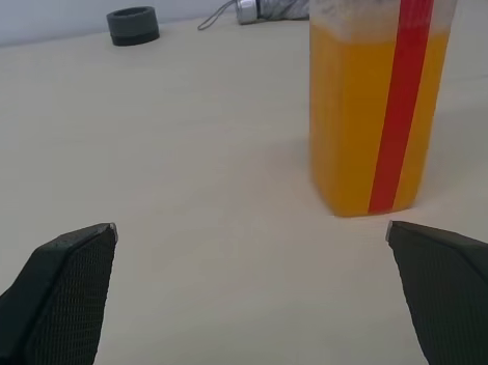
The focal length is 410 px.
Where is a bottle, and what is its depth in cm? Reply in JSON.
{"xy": [382, 81], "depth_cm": 16.1}
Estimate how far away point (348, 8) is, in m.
0.15
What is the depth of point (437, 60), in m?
0.16
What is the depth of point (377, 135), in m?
0.17
